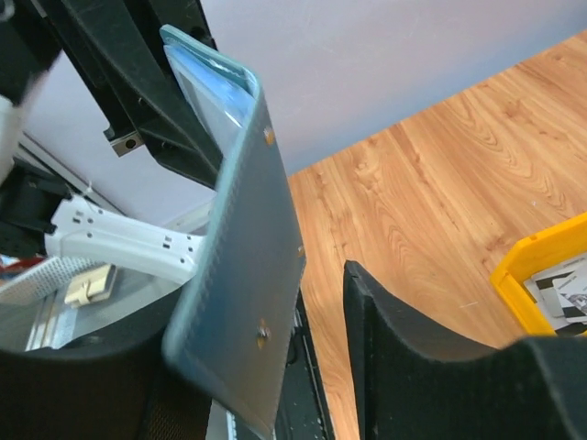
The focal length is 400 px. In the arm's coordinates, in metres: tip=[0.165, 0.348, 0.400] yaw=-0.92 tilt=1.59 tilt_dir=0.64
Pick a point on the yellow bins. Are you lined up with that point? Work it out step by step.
Yellow bins: pixel (569, 234)
Where the gripper would land if it went straight down: below the picture
Offset right in the picture ≈ 0.199 m
Offset up in the picture ≈ 0.188 m
Picture right, in the arm's axes = (cos(yaw), sin(yaw)) = (cos(-0.92), sin(-0.92)) = (0.606, -0.796)
Picture up, in the arm's axes = (-sin(yaw), cos(yaw)) = (0.796, 0.606)
Move = offset right * picture right + offset up * picture up = 0.199 * (0.606, -0.796) + 0.188 * (0.796, 0.606) = (0.270, -0.044) m
Goal = tip + move = (0.165, 0.348) + (0.270, -0.044) = (0.435, 0.304) m
Length of the move = sqrt(0.270^2 + (-0.044)^2) = 0.274 m
Lined up (within 0.02 m)? 0.274 >= 0.02, so no
